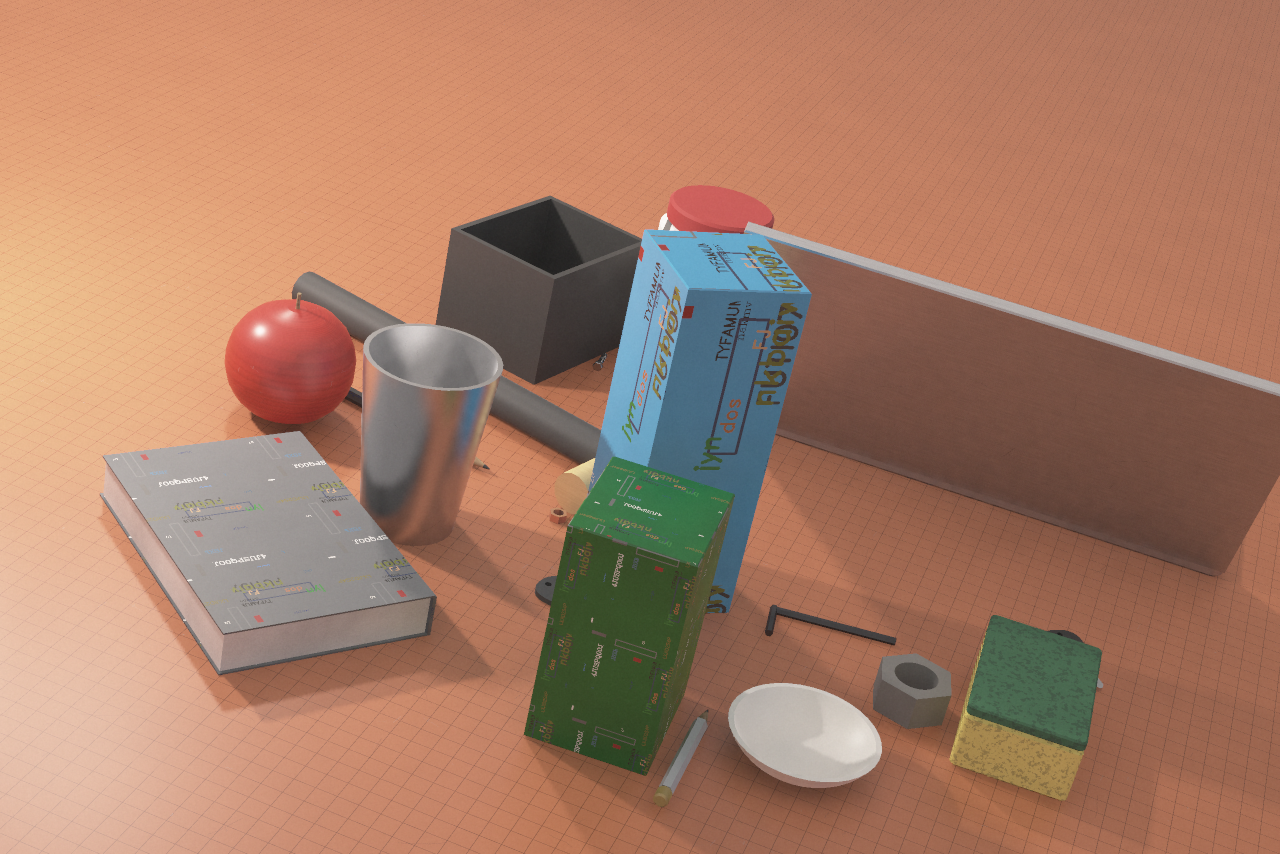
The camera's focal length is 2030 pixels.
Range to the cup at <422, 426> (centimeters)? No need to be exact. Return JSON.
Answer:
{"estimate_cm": 111}
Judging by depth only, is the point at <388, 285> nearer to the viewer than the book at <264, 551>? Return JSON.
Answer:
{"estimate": false}
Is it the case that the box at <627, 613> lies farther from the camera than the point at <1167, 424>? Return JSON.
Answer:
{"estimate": false}
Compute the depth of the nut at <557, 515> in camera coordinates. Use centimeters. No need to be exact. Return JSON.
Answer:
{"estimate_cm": 121}
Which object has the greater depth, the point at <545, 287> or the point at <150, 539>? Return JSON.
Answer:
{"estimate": "point at <545, 287>"}
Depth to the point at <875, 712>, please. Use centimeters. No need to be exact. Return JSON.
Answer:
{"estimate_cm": 110}
